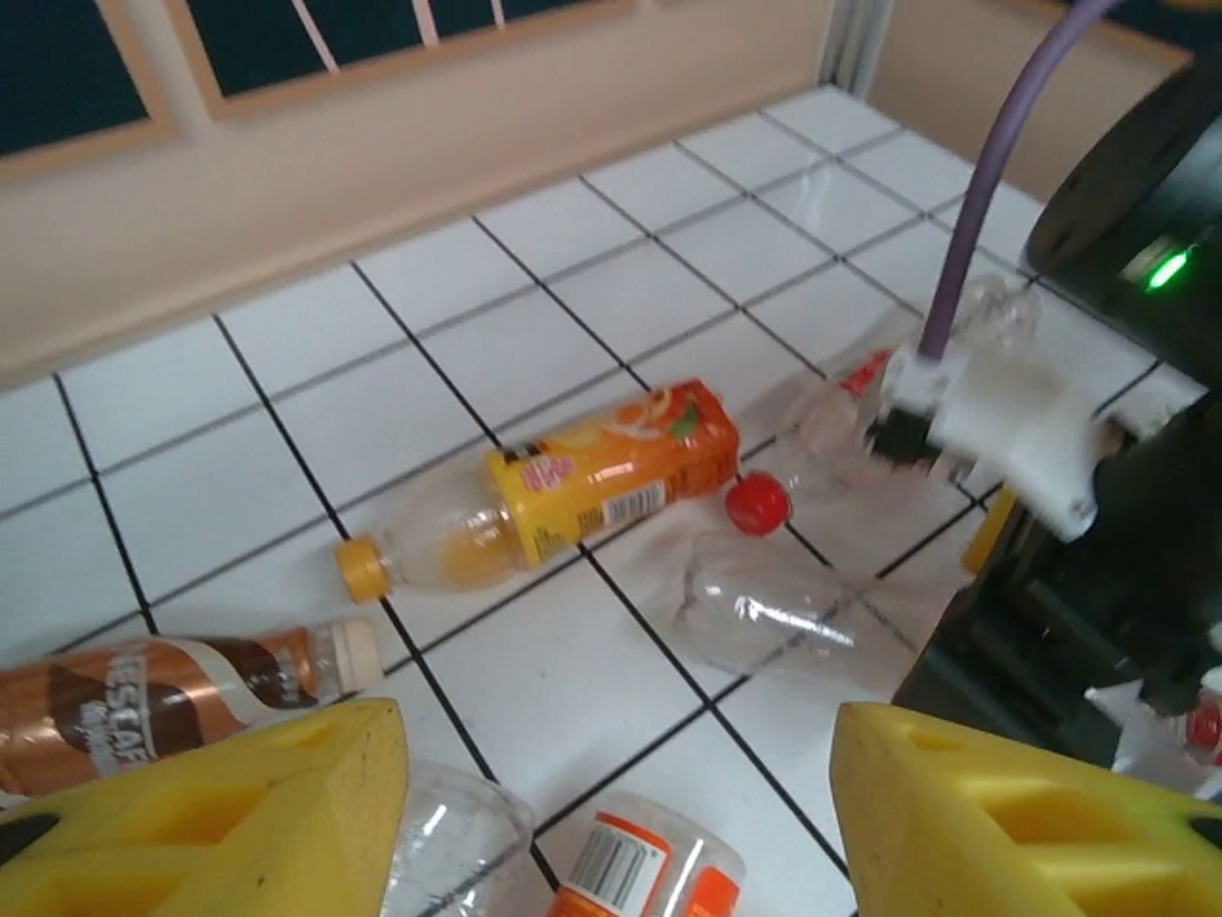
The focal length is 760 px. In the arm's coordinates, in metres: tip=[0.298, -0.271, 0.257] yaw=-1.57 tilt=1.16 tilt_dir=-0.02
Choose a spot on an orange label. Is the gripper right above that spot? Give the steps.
Orange label: pixel (631, 870)
Going straight down, the gripper lands: below the image
Error right in the image ≈ 0.013 m
Error up in the image ≈ 0.023 m
Image right, in the arm's axes = (cos(yaw), sin(yaw)) = (cos(-1.57), sin(-1.57)) = (0.001, -1.000)
Image up, in the arm's axes = (-sin(yaw), cos(yaw)) = (1.000, 0.001)
Move = error right · image right + error up · image up = 0.013 · (0.001, -1.000) + 0.023 · (1.000, 0.001) = (0.023, -0.013) m
Target = tip + move = (0.298, -0.271) + (0.023, -0.013) = (0.321, -0.284) m
Length of the move = √(0.023² + (-0.013)²) = 0.026 m
Lined up (within 0.02 m)? 0.026 ≥ 0.02, so no
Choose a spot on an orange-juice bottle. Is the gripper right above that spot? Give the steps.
Orange-juice bottle: pixel (573, 478)
Going straight down, the gripper lands: below the image
Error right in the image ≈ -0.010 m
Error up in the image ≈ 0.190 m
Image right, in the arm's axes = (cos(yaw), sin(yaw)) = (cos(-1.57), sin(-1.57)) = (0.001, -1.000)
Image up, in the arm's axes = (-sin(yaw), cos(yaw)) = (1.000, 0.001)
Move = error right · image right + error up · image up = -0.010 · (0.001, -1.000) + 0.190 · (1.000, 0.001) = (0.190, 0.010) m
Target = tip + move = (0.298, -0.271) + (0.190, 0.010) = (0.488, -0.261) m
Length of the move = √(0.190² + 0.010²) = 0.190 m
Lined up (within 0.02 m)? 0.190 ≥ 0.02, so no
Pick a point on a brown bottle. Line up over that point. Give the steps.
Brown bottle: pixel (134, 688)
Going straight down, the gripper lands: below the image
Error right in the image ≈ -0.179 m
Error up in the image ≈ 0.086 m
Image right, in the arm's axes = (cos(yaw), sin(yaw)) = (cos(-1.57), sin(-1.57)) = (0.001, -1.000)
Image up, in the arm's axes = (-sin(yaw), cos(yaw)) = (1.000, 0.001)
Move = error right · image right + error up · image up = -0.179 · (0.001, -1.000) + 0.086 · (1.000, 0.001) = (0.086, 0.179) m
Target = tip + move = (0.298, -0.271) + (0.086, 0.179) = (0.384, -0.092) m
Length of the move = √(0.086² + 0.179²) = 0.199 m
Lined up before the move (within 0.02 m)? 0.199 ≥ 0.02, so no
